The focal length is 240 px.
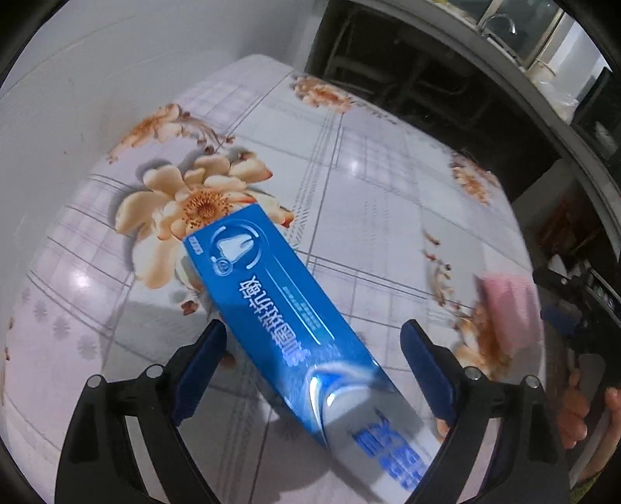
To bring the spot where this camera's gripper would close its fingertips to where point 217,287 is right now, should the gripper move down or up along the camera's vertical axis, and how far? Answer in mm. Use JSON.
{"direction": "up", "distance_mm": 23}

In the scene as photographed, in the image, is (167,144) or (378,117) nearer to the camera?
(167,144)

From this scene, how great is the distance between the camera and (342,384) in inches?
3.69

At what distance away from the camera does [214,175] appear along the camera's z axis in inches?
6.42

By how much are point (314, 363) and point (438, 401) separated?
2.11 inches

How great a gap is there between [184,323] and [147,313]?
0.023 m

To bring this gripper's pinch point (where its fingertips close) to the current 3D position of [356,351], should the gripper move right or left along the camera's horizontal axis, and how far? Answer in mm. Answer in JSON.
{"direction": "right", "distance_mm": 21}

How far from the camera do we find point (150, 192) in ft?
0.445

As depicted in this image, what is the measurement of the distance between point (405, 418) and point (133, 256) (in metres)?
0.176

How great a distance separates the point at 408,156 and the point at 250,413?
0.316 m

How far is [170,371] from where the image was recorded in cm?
6.8

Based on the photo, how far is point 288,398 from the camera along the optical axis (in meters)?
0.087

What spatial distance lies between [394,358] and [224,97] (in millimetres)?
293

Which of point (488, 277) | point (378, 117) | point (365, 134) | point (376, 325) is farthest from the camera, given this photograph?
point (378, 117)

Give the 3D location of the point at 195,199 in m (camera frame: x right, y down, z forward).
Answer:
(-0.081, -0.043, 0.149)

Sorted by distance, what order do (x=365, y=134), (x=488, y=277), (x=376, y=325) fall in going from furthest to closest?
(x=365, y=134), (x=488, y=277), (x=376, y=325)

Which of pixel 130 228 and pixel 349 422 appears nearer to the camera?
pixel 349 422

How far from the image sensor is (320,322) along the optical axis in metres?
0.103

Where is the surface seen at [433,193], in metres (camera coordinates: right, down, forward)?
(0.144, -0.079, 0.246)

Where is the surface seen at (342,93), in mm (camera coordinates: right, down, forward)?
(52, -272, 317)

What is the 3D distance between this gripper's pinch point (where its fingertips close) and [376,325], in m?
0.049

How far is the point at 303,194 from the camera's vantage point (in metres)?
0.183

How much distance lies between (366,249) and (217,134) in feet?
0.533

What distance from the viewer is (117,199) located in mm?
123

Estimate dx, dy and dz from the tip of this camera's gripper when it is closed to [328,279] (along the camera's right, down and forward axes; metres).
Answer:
(0.012, -0.023, 0.025)

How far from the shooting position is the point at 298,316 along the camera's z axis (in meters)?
0.102

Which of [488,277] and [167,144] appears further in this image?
[488,277]
